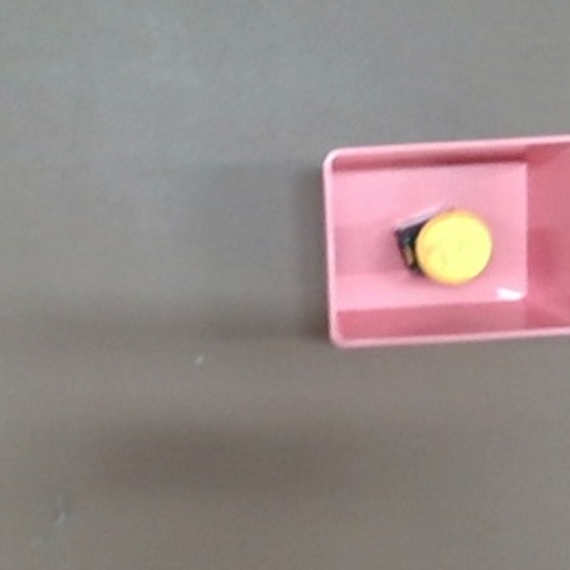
Operator: I need the width of the yellow cap at pixel (x=455, y=237).
A) 0.027 meters B) 0.012 meters C) 0.041 meters D) 0.018 meters
Robot: C) 0.041 meters
Operator: camera to the pink bin at pixel (x=524, y=185) distance pls
A) 0.051 meters B) 0.236 meters C) 0.506 meters D) 0.110 meters
Robot: C) 0.506 meters
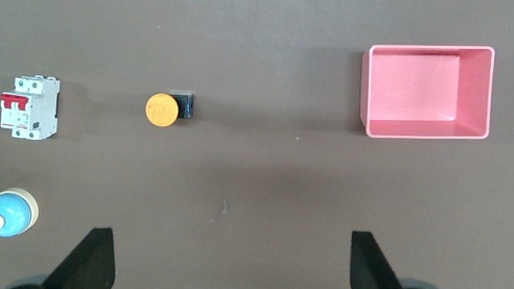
Operator: camera to the yellow cap at pixel (x=161, y=105) distance pls
A) 0.324 meters B) 0.469 meters
Robot: B) 0.469 meters
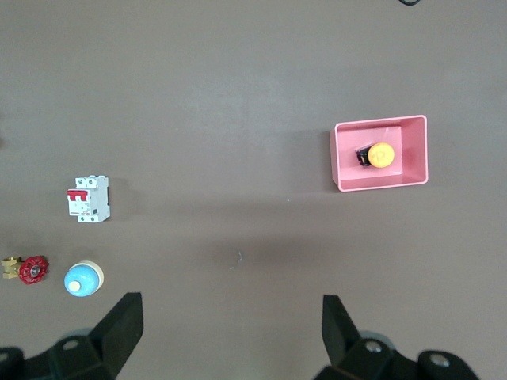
Operator: camera to the pink bin at pixel (x=404, y=134) distance pls
A) 0.289 meters B) 1.833 meters C) 0.535 meters D) 0.991 meters
Robot: C) 0.535 meters
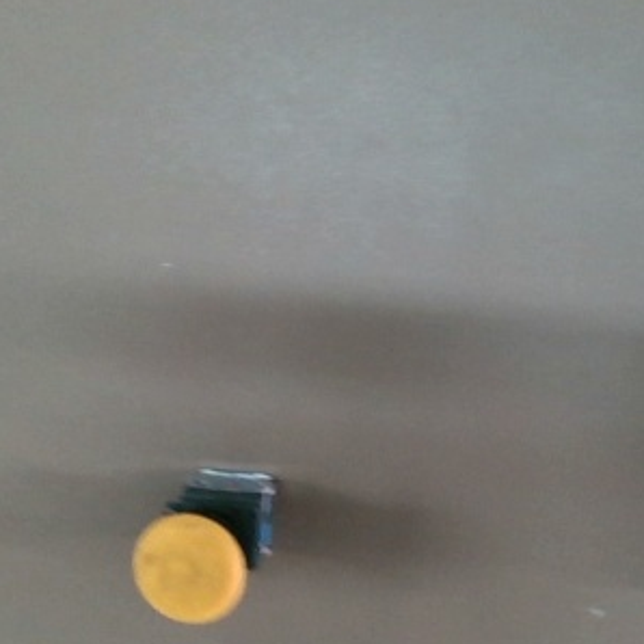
Operator: camera to the yellow cap at pixel (x=189, y=562) distance pls
A) 0.589 meters B) 0.285 meters C) 0.198 meters D) 0.410 meters
Robot: B) 0.285 meters
